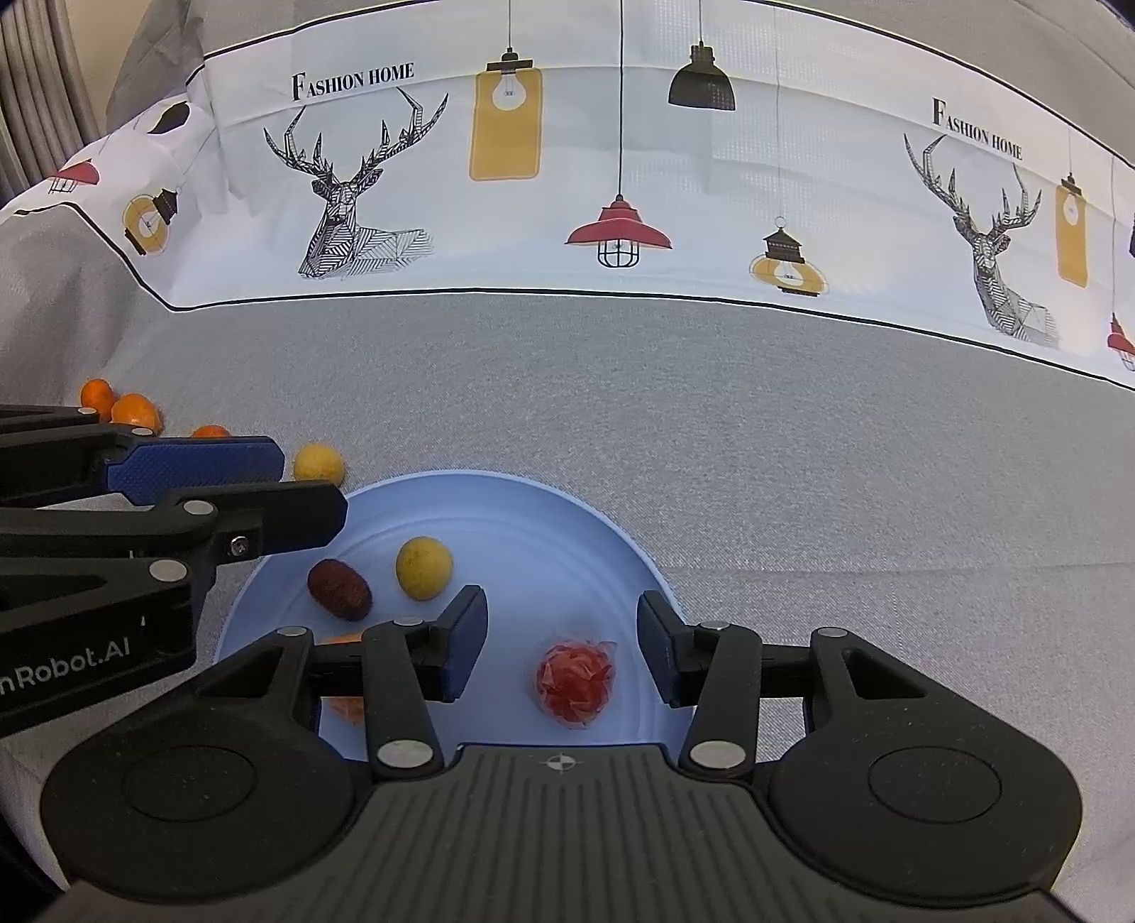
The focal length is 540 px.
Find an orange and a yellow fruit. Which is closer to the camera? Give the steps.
Orange: at (132, 408), depth ≈ 28.1 cm
Yellow fruit: at (423, 569), depth ≈ 22.2 cm
Depths: 22.2 < 28.1
Closer to the camera: yellow fruit
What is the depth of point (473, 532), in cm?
24.5
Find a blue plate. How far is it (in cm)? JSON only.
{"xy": [557, 571], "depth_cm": 23.4}
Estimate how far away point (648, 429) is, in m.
0.29
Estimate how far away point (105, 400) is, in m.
0.30
